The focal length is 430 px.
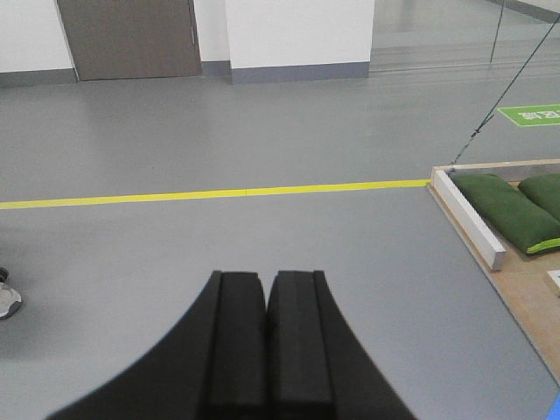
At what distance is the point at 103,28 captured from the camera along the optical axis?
308.1cm

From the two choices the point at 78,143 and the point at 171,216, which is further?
the point at 78,143

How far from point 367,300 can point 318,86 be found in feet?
6.349

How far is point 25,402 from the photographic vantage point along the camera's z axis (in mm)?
1065

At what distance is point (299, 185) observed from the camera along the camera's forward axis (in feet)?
6.068

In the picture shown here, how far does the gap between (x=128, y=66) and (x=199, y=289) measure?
240.4cm

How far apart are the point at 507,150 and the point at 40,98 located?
2929mm

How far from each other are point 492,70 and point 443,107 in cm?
81.2

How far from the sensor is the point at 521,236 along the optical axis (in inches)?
54.31

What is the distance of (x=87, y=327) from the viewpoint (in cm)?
125.6

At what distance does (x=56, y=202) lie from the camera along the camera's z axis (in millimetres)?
1840

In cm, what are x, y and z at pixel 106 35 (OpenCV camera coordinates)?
(-116.6, -110.8, 310.4)

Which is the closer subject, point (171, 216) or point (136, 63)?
point (171, 216)

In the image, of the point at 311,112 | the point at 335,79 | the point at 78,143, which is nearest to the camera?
the point at 78,143

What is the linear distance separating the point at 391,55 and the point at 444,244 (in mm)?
2156

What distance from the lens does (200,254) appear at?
59.10 inches

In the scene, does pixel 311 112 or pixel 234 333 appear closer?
pixel 234 333

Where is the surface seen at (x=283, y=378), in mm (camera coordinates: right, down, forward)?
(3, 38, 88)

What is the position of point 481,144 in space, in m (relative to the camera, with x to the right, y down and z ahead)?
(1.032, -0.222, 2.113)

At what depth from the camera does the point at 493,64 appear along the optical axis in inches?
121.76

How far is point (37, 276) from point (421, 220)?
1360 mm

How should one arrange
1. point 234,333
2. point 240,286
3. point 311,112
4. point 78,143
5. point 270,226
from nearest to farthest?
point 234,333, point 240,286, point 270,226, point 78,143, point 311,112

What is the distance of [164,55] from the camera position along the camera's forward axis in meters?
3.182
